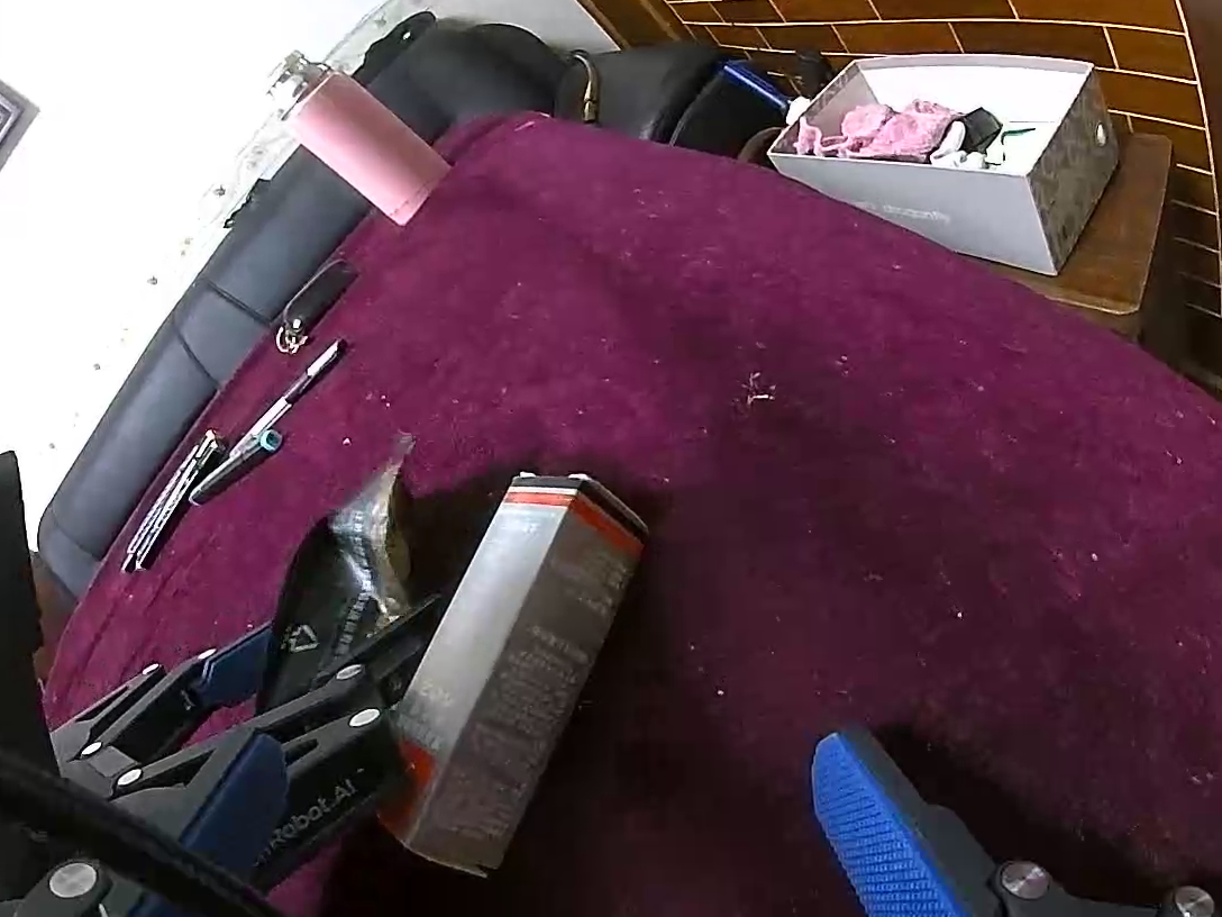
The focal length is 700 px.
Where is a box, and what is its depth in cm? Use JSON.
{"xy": [486, 707], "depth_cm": 14.6}
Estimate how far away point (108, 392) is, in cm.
159.9
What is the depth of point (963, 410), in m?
0.123
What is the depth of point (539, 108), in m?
1.266
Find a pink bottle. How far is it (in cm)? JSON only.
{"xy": [337, 118], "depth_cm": 44.8}
